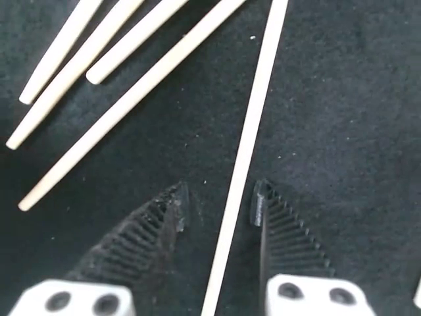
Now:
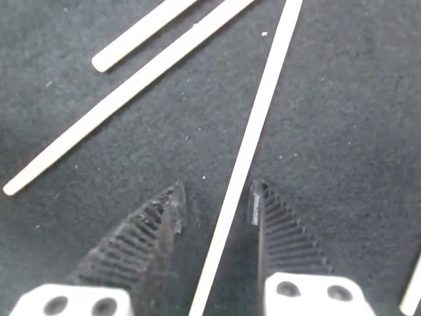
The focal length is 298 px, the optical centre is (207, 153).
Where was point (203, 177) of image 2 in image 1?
[204, 182]
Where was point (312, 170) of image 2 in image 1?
[312, 167]
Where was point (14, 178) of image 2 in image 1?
[27, 195]
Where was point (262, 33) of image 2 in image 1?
[251, 37]
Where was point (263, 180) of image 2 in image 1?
[266, 181]
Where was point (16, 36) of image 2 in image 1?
[18, 62]
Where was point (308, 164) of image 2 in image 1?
[307, 162]
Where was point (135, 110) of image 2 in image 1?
[134, 122]
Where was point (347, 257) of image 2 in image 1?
[355, 251]
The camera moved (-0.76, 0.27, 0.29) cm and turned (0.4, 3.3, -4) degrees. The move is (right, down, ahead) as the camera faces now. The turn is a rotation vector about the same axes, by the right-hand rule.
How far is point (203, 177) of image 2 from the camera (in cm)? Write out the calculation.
Same point in image 1: (204, 182)
Lens distortion: small
Corrected for the turn = (204, 182) rotated by (-0.4, -3.3, 4) degrees = (185, 183)
Disparity in x = 185 - 203 = -18 px
Pixels from centre = 185 - 207 = -22 px
Depth = (focal length · move right - pixels from centre · move ahead) / disparity = (298 · (-0.76) - (-22) · 0.29) / (-18) = (-226.48 - (-6.38)) / (-18) = -220.1 / (-18) = 12.2 cm
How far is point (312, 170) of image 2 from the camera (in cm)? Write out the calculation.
Same point in image 1: (312, 167)
Lens distortion: small
Corrected for the turn = (312, 167) rotated by (-0.4, -3.3, 4) degrees = (292, 175)
Disparity in x = 292 - 312 = -20 px
Pixels from centre = 292 - 207 = 85 px
Depth = (focal length · move right - pixels from centre · move ahead) / disparity = (298 · (-0.76) - 85 · 0.29) / (-20) = (-226.48 - 24.65) / (-20) = -251.13 / (-20) = 12.6 cm
